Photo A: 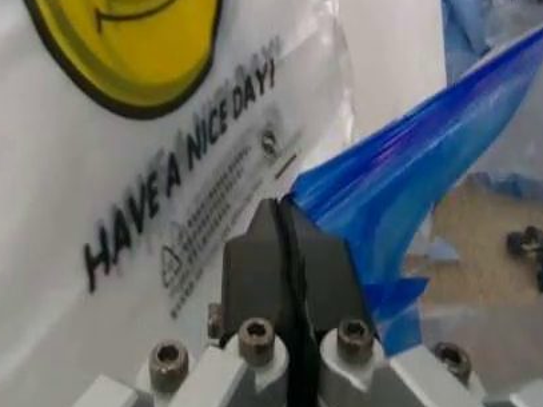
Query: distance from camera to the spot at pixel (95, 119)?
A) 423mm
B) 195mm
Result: B
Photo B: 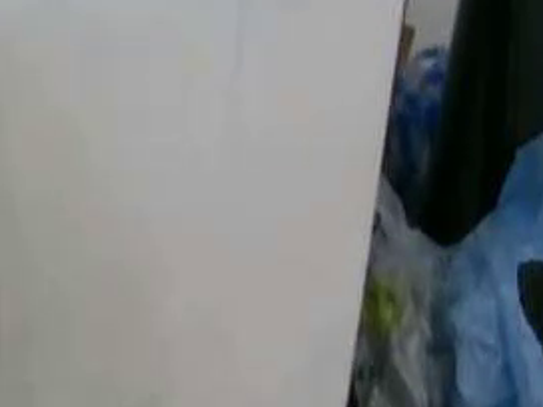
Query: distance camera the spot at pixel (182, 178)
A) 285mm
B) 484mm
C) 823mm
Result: B
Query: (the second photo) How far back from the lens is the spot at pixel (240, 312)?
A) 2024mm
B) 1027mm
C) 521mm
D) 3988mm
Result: C
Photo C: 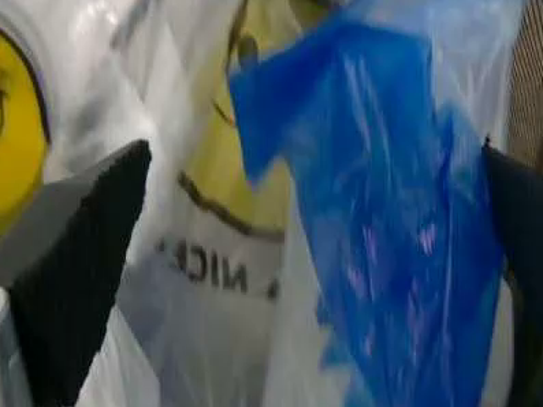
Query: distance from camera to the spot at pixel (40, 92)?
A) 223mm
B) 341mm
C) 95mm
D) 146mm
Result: B
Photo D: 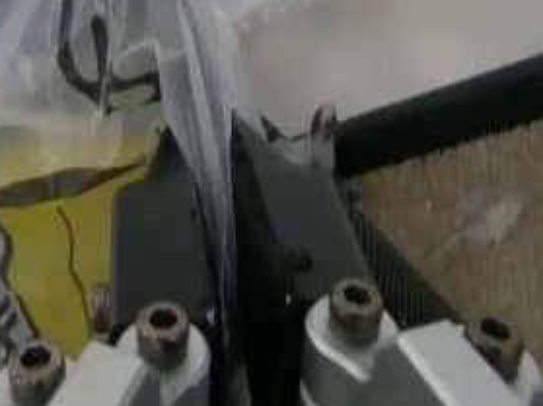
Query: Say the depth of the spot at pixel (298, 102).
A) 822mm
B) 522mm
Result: B
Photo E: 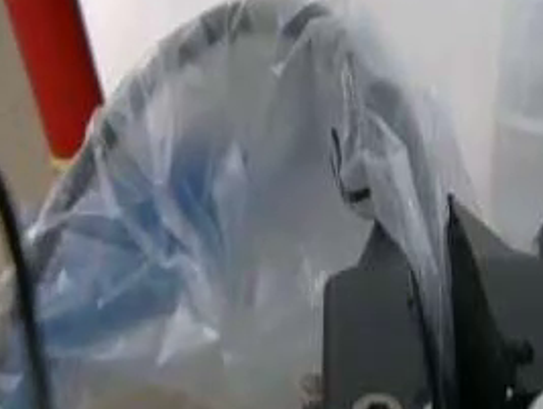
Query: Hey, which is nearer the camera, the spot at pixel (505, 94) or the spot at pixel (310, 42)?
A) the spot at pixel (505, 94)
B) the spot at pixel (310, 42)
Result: B
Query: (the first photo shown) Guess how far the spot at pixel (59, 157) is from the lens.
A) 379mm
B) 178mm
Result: B
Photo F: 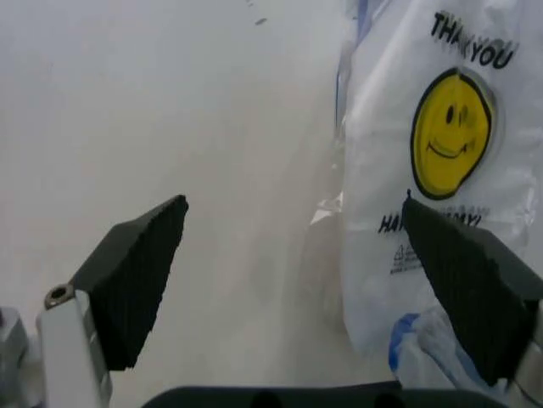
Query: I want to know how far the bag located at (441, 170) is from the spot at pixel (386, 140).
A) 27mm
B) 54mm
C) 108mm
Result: C
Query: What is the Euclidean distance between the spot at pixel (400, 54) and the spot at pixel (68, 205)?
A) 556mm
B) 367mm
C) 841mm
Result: B
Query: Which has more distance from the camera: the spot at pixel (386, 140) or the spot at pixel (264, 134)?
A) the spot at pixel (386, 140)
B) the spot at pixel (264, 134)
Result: B
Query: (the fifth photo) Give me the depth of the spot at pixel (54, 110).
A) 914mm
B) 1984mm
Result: A
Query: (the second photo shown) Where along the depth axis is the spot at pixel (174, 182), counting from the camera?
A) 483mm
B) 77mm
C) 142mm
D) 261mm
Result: A
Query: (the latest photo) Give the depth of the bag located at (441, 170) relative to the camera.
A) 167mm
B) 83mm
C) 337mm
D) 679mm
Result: C
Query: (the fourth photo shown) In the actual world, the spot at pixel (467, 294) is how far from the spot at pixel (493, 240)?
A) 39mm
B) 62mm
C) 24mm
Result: A
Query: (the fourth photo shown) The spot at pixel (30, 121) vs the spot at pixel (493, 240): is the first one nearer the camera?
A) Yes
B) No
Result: A
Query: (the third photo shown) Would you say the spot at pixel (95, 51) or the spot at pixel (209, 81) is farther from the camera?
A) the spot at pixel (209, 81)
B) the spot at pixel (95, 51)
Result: B
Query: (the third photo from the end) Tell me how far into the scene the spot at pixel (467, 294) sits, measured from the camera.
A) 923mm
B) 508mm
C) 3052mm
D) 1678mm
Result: B
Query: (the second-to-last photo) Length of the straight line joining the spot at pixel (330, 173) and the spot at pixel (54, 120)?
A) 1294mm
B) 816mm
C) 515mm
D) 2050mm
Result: B
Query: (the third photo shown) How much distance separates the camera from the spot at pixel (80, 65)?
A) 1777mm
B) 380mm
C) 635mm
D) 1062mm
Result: B
